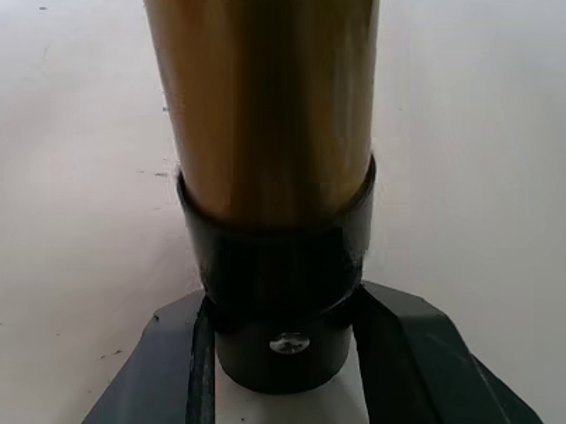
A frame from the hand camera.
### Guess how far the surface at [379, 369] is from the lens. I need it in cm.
~8.2 centimeters

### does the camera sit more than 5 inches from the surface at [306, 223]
No

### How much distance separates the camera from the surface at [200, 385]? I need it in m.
~0.067 meters

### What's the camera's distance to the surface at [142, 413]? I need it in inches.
~2.4 inches

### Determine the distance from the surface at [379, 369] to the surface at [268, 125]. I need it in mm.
~42 millimeters

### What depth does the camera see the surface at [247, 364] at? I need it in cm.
~9.4 centimeters

